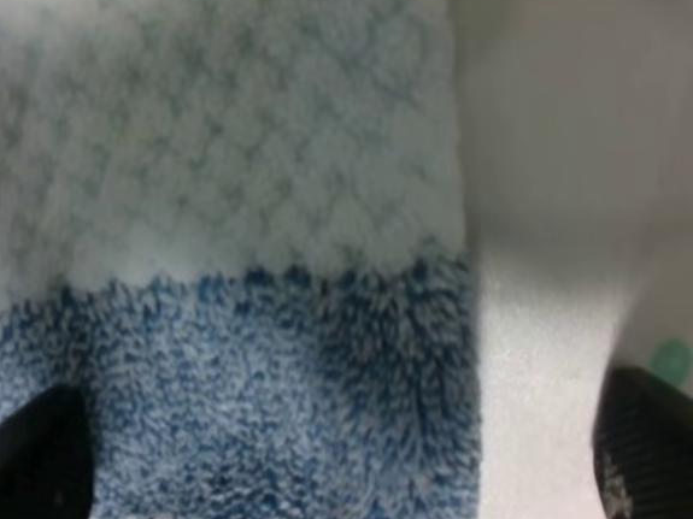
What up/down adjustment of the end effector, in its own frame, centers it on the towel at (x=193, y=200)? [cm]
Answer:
4.1 centimetres up.
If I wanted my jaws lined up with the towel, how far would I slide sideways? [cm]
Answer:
2.1 centimetres left.
